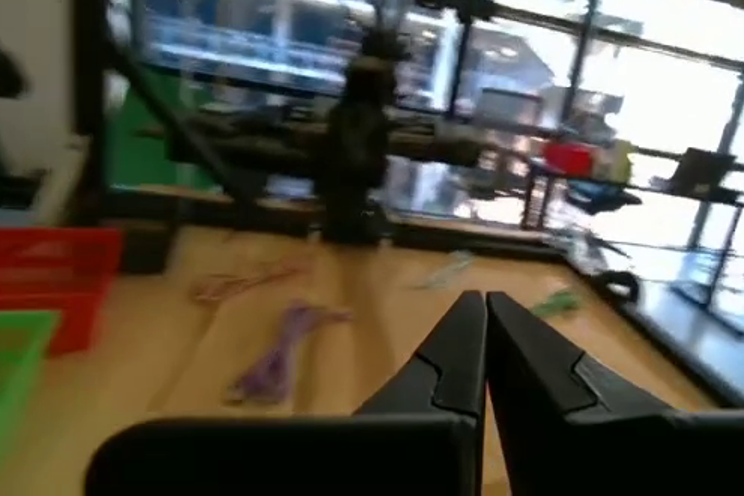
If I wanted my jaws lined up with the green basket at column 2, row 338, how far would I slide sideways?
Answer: 31.0 centimetres to the left.
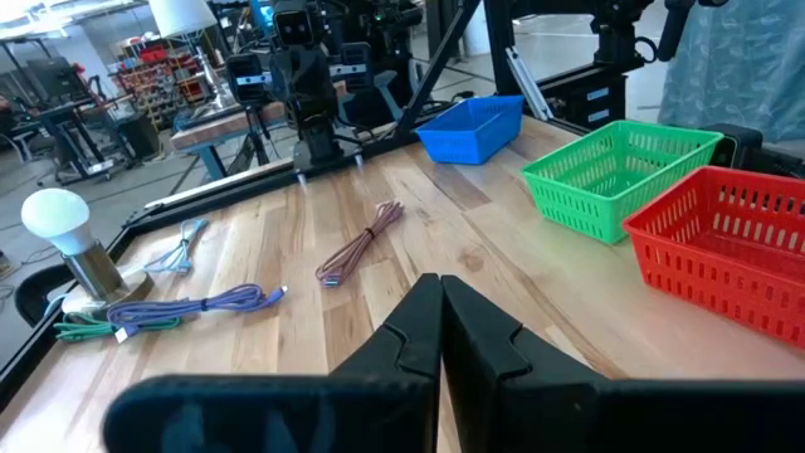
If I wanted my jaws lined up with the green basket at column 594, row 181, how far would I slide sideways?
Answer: 20.5 centimetres to the right.
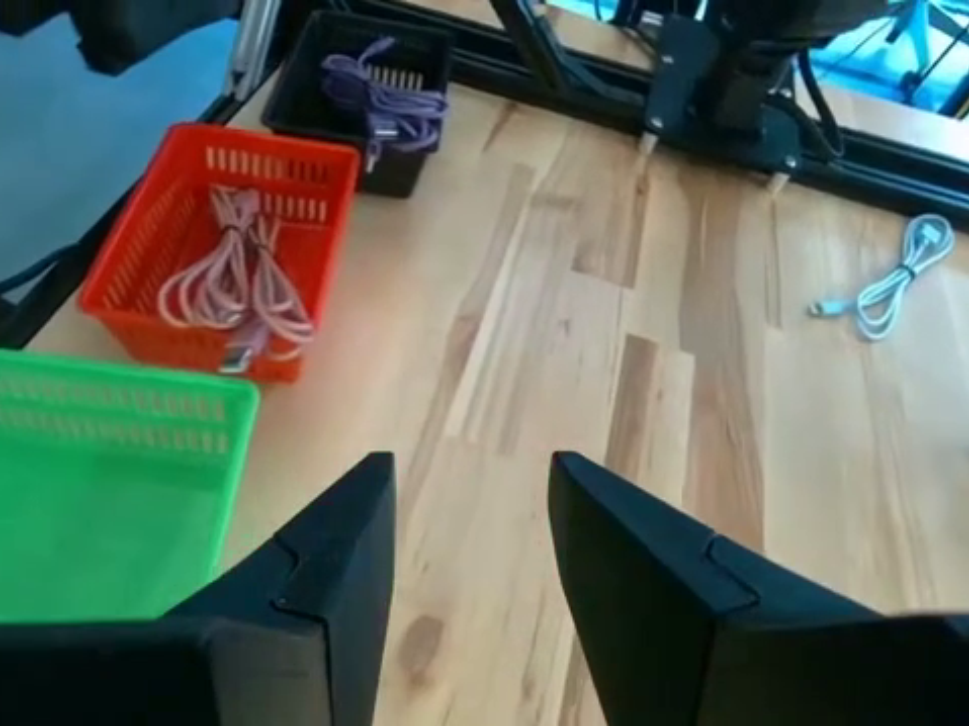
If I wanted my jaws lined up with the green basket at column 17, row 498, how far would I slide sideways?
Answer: 19.8 centimetres to the left.
